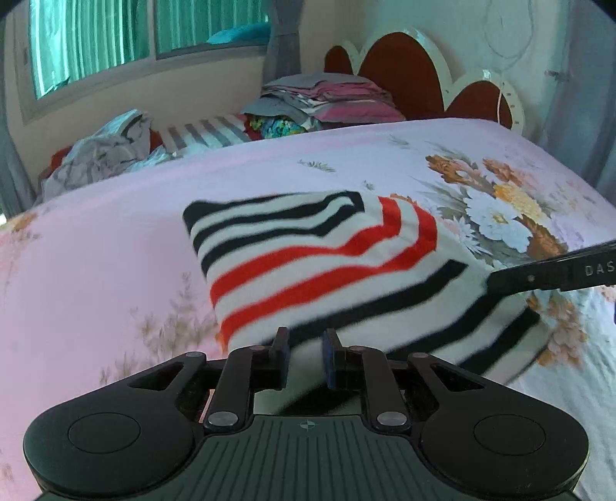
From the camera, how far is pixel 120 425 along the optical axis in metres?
0.049

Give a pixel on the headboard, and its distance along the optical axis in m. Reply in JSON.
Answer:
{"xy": [408, 77], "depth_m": 1.173}

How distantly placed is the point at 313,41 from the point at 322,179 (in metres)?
1.798

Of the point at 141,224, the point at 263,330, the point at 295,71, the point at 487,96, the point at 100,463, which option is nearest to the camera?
the point at 100,463

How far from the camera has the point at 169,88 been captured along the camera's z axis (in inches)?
51.56

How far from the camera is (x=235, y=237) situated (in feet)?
0.827

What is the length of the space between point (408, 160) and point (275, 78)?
154.1 centimetres

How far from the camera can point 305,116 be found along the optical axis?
1000 millimetres

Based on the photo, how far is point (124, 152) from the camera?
1000 millimetres

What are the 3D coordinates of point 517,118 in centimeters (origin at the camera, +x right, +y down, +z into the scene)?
(83.7, -59.4, 81.5)

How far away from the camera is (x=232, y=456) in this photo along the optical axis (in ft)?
0.158

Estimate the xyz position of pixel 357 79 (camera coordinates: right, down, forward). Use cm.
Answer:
(22.1, -86.5, 111.2)

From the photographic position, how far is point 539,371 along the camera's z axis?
200 mm

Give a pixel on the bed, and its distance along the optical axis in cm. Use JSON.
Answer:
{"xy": [96, 251], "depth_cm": 27.8}

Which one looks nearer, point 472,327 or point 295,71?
point 472,327

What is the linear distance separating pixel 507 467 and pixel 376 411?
36mm

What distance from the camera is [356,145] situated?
509mm

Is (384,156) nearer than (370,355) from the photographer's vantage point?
No

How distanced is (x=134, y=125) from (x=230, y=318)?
1.366m
